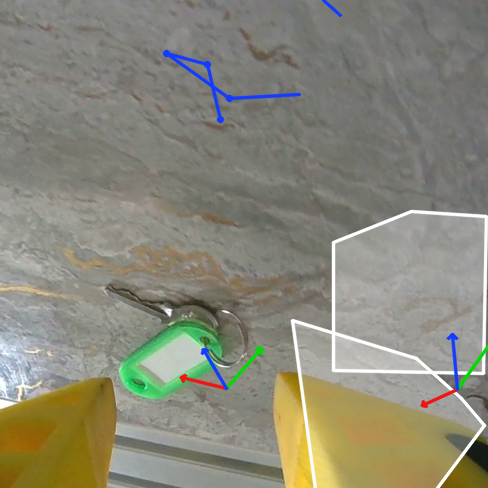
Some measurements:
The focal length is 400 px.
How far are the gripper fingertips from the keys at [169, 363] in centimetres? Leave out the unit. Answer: 5.7
